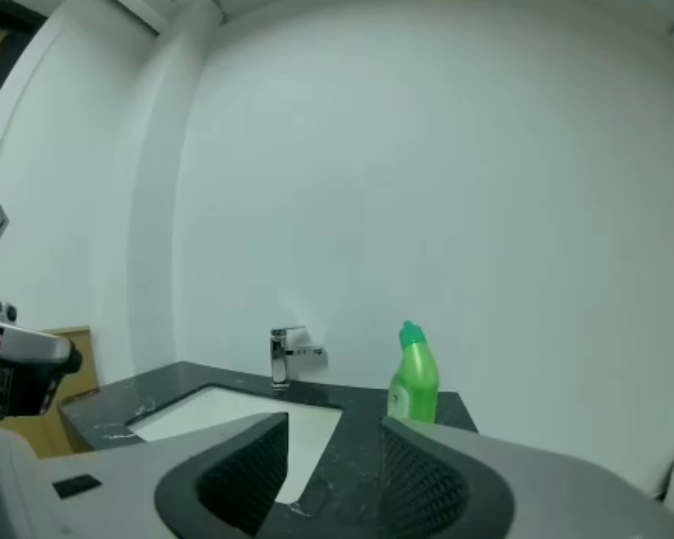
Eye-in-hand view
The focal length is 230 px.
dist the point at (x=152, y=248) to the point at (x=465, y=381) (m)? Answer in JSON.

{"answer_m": 1.158}

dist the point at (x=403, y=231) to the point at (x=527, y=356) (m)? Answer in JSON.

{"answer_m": 0.497}

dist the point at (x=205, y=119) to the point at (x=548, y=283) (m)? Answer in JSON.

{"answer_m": 1.404}

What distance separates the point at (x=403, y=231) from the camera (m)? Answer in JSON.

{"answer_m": 0.623}

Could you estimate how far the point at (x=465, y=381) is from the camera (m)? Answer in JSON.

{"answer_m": 0.533}

